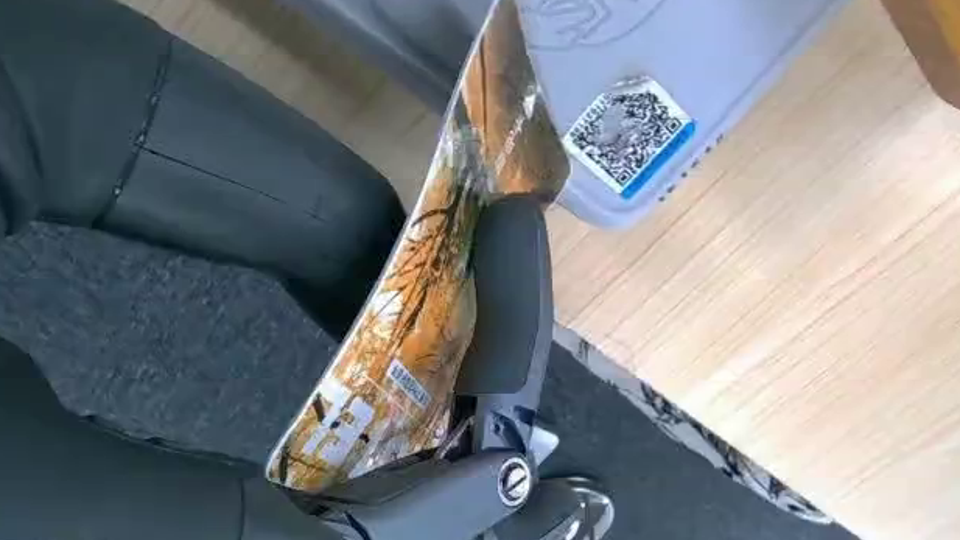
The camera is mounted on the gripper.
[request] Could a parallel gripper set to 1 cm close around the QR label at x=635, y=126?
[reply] no
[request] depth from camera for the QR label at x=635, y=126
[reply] about 15 cm
